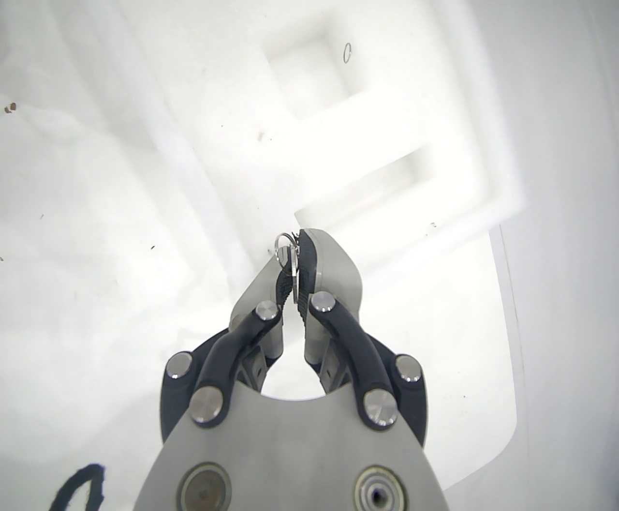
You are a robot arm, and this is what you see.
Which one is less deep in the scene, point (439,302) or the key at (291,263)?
key at (291,263)
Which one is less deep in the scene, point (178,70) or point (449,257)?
point (178,70)
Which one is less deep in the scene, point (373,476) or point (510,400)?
point (373,476)
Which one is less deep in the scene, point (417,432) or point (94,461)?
point (417,432)
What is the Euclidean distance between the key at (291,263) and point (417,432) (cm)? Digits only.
7.6
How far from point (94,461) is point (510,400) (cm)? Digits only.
44.1
